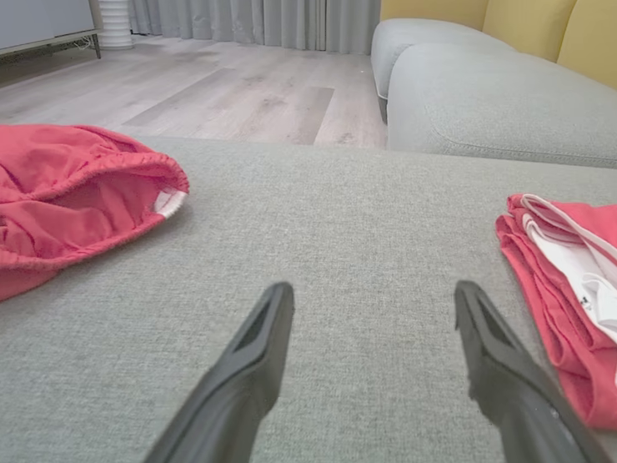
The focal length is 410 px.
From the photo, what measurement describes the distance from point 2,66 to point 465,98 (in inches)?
104.94

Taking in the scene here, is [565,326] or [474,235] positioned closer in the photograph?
[565,326]

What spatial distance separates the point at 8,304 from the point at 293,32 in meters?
3.65

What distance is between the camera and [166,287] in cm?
22.6

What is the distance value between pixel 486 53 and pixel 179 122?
1.15m

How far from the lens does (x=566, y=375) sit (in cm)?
16.1

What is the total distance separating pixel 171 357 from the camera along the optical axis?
0.19 metres

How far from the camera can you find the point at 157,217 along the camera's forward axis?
0.26 metres

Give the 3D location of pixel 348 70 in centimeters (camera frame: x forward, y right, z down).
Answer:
(278.8, 27.7, -106.9)

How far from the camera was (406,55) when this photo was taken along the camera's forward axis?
136.7cm

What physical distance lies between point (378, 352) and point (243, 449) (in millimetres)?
121

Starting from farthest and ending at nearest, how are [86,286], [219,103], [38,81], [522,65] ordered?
1. [38,81]
2. [219,103]
3. [522,65]
4. [86,286]

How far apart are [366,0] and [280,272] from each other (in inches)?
141.30

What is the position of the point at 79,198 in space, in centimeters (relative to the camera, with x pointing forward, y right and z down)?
(26.7, -13.6, -1.9)

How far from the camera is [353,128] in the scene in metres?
1.71

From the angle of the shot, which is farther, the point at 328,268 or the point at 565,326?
the point at 328,268

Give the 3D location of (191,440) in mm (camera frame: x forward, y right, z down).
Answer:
(65, -18, 33)

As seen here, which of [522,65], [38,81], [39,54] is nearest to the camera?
[522,65]

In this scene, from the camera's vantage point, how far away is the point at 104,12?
285.1 cm

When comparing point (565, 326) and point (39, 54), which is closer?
point (565, 326)

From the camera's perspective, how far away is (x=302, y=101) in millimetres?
2046

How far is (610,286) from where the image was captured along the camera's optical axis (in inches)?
6.95

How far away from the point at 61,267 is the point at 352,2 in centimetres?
360.1
